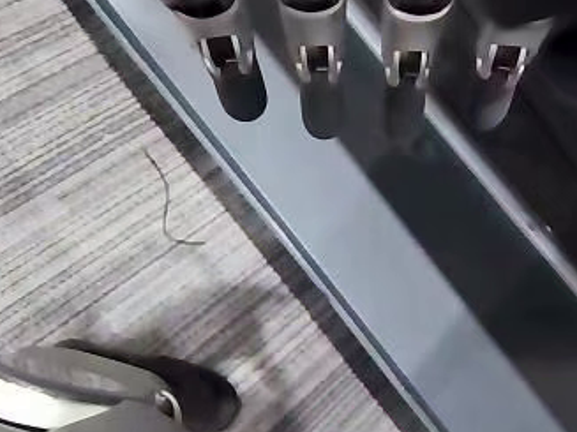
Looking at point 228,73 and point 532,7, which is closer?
point 532,7

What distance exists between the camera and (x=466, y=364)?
46.8 centimetres

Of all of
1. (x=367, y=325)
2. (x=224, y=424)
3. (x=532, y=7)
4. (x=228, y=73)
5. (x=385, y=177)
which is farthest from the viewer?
(x=224, y=424)

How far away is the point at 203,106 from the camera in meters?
0.482

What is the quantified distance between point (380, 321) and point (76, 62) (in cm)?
42.0

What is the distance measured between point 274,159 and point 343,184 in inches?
2.55

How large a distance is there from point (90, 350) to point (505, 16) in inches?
21.70

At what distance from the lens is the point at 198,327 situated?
0.575m

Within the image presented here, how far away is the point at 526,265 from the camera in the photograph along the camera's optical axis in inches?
19.95

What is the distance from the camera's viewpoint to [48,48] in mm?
620

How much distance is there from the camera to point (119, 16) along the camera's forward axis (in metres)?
0.493

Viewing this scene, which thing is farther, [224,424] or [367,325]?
[224,424]

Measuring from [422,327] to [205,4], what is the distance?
0.400 m

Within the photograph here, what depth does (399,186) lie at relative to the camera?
1.646 ft

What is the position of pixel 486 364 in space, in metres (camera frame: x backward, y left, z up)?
(-0.471, -0.185, -0.139)

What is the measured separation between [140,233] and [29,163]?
123 mm

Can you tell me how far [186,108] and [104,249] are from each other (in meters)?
0.187

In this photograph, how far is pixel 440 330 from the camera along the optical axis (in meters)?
0.470

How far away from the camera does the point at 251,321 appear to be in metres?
0.585

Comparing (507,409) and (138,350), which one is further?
(138,350)

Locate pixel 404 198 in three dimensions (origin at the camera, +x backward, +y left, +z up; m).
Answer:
(-0.499, -0.111, 0.017)

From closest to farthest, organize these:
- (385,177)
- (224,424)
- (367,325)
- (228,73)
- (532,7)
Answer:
(532,7), (228,73), (367,325), (385,177), (224,424)

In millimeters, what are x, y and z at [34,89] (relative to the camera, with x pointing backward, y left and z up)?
(-608, 250, 126)
